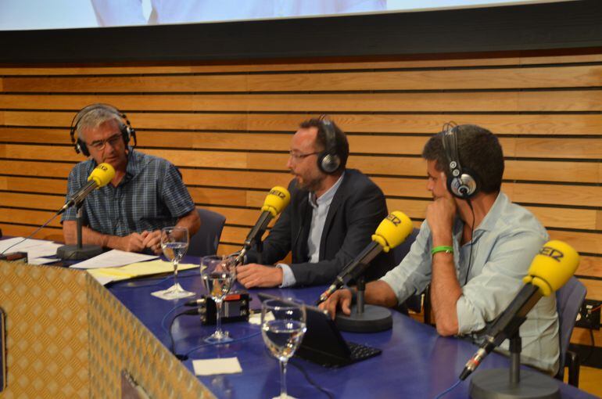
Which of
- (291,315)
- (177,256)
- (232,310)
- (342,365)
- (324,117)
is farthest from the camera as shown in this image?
(324,117)

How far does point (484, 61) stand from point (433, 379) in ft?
9.78

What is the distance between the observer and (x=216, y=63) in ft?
16.4

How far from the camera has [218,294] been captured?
1894 millimetres

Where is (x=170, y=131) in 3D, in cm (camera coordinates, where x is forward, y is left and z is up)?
(525, 104, 54)

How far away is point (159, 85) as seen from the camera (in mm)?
5215

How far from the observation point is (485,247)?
2.17m

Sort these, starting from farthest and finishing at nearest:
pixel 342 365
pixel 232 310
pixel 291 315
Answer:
pixel 232 310, pixel 342 365, pixel 291 315

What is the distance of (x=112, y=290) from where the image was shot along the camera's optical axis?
2428 millimetres

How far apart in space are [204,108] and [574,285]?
139 inches

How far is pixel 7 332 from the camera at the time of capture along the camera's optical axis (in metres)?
2.45

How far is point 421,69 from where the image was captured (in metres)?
4.34

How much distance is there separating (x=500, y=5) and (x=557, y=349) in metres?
2.49

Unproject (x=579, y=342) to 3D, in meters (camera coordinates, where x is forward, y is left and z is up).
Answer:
(4.03, -1.72, -0.88)

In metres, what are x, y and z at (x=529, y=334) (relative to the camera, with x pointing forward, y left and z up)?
(2.05, -0.72, -0.42)

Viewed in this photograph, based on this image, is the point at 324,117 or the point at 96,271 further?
the point at 324,117

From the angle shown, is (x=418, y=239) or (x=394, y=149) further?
(x=394, y=149)

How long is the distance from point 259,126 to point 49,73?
1.98m

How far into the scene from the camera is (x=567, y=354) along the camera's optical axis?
2074mm

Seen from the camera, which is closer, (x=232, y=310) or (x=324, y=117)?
(x=232, y=310)

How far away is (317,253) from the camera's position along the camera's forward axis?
3.14m

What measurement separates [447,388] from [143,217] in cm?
250

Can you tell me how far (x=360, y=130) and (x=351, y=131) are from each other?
6 centimetres
